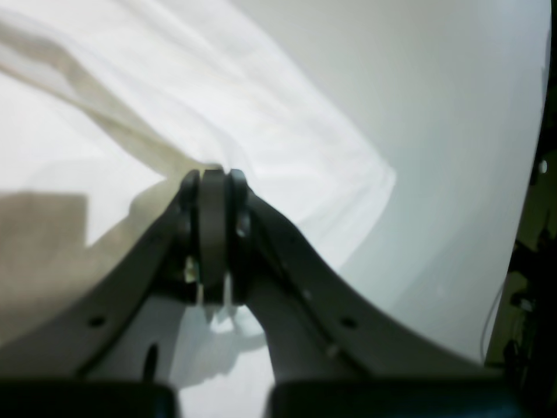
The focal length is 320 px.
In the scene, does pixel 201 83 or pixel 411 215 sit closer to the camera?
pixel 201 83

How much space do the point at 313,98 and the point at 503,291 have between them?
267mm

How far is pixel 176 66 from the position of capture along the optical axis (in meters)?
0.150

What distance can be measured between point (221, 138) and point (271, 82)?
4.3 cm

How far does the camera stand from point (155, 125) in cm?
14.3

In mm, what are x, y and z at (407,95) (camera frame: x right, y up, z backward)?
(93, 83, -246)

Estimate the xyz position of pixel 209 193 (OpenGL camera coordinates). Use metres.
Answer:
(-0.022, 0.005, -0.099)

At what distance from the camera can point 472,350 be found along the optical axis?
0.990ft

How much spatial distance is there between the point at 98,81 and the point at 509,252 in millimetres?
360

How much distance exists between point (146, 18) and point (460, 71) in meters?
0.248

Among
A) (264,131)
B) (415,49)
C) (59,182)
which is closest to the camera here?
(59,182)

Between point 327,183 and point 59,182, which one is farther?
point 327,183

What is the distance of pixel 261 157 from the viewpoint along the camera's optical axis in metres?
0.179

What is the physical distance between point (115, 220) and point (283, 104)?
0.110 m

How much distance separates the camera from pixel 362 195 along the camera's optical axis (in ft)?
0.732

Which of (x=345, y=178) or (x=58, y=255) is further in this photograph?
(x=345, y=178)

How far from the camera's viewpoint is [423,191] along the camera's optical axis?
0.856 ft

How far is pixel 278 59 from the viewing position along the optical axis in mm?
174

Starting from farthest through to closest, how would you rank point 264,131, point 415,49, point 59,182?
1. point 415,49
2. point 264,131
3. point 59,182

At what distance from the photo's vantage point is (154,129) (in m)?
0.143

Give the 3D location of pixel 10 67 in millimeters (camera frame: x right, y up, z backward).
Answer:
(-105, 55, -113)

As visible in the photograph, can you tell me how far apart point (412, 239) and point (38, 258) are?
241mm

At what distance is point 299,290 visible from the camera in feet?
0.227
